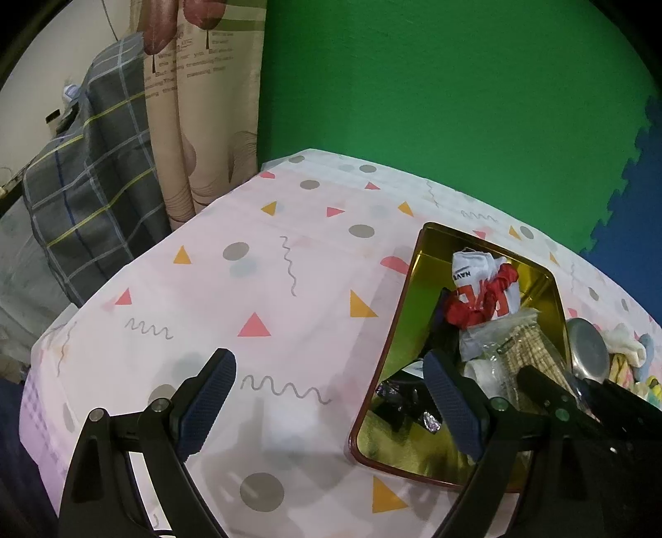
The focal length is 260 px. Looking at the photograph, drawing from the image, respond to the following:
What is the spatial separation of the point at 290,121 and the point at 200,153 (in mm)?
250

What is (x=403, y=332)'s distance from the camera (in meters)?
0.219

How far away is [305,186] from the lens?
382 mm

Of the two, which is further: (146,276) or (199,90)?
(199,90)

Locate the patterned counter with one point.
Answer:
(257, 289)

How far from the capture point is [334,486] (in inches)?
5.27

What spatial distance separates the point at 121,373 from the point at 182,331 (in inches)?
3.19

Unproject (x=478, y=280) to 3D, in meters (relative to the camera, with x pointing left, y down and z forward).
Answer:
(-0.120, 0.000, 0.181)

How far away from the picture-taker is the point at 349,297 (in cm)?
24.3

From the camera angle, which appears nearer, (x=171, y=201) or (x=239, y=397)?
(x=239, y=397)

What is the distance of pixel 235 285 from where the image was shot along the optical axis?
24.7 centimetres

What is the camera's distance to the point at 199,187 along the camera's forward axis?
39.1cm

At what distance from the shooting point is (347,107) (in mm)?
422

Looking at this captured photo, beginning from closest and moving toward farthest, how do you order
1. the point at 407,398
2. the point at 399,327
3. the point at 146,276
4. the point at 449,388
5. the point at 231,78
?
1. the point at 449,388
2. the point at 407,398
3. the point at 399,327
4. the point at 146,276
5. the point at 231,78

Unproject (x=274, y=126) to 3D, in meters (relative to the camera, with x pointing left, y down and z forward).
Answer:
(0.134, -0.371, 0.527)

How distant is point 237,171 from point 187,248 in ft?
1.000

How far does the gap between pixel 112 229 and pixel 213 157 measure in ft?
1.094

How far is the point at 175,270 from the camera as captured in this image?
25.6cm
